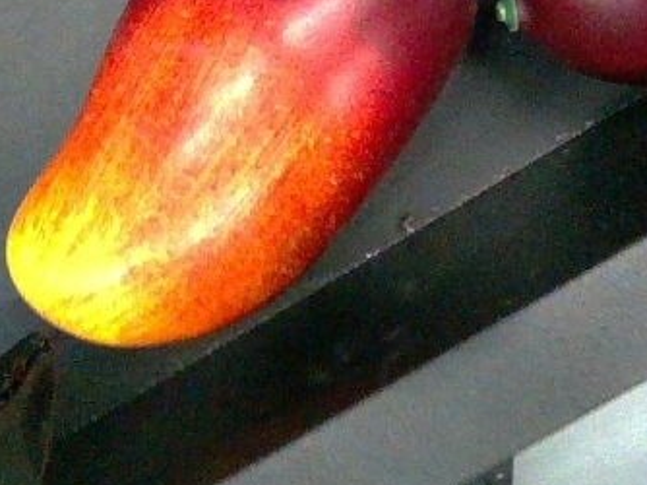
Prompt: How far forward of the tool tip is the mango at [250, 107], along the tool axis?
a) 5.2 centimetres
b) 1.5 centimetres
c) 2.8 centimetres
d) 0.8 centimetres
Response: a) 5.2 centimetres

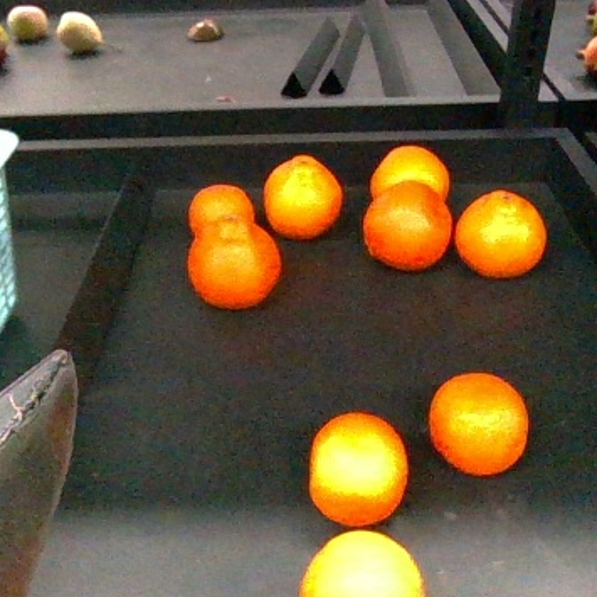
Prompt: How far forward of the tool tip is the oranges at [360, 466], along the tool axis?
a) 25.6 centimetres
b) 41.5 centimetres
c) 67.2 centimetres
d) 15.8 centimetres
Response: a) 25.6 centimetres

